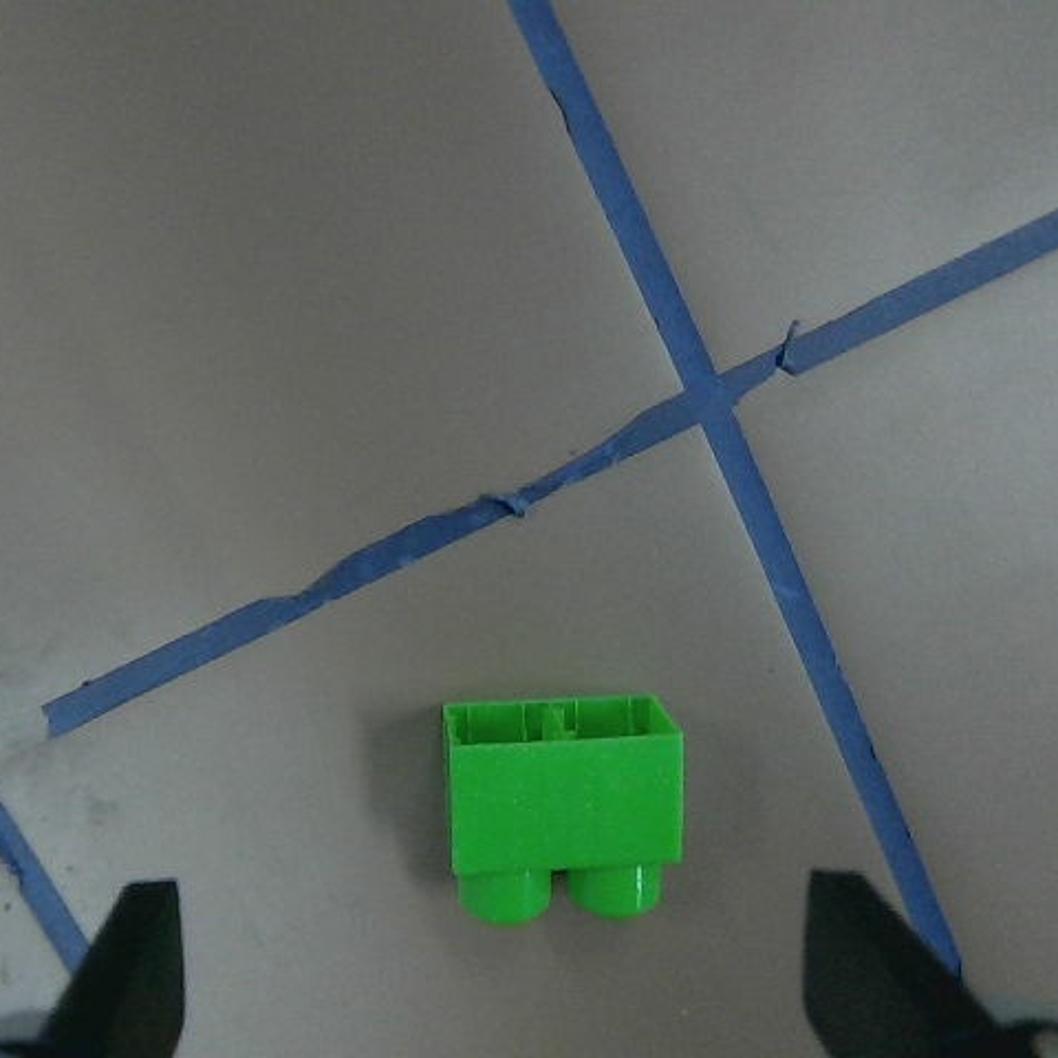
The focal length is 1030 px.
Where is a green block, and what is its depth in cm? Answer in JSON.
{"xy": [567, 783], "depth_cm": 27.1}
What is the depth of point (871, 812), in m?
0.31
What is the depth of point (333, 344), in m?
0.28
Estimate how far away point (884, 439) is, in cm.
29.1
